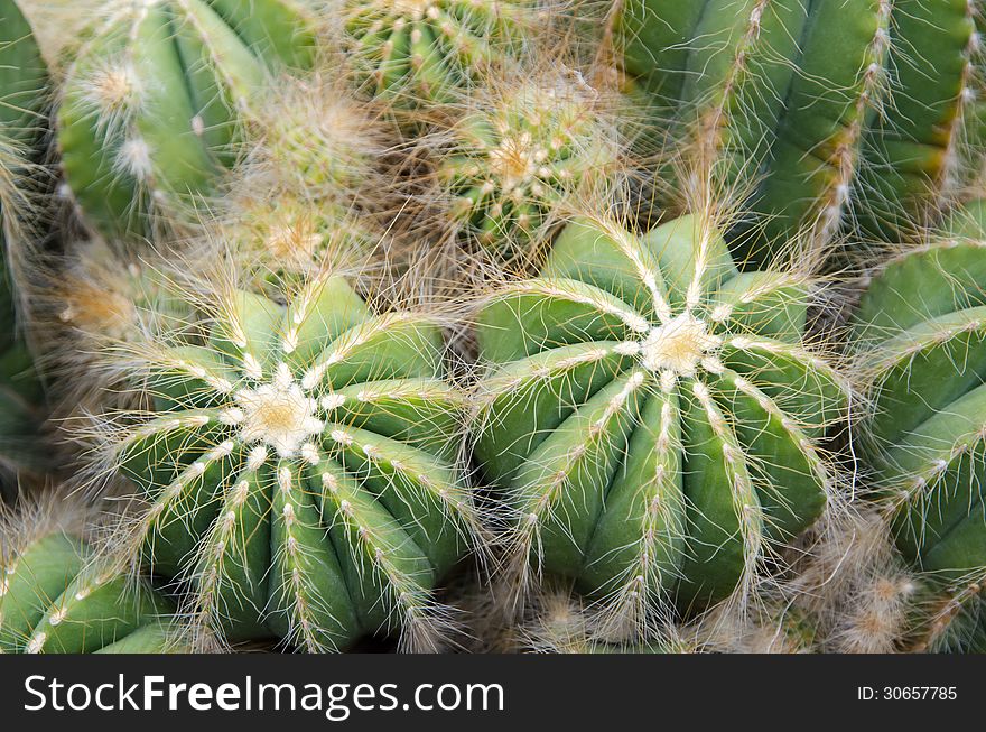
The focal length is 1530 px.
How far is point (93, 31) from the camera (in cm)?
56.9
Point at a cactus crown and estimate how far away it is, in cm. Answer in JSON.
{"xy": [654, 415], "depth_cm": 48.0}
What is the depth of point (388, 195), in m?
0.57
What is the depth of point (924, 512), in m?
0.52
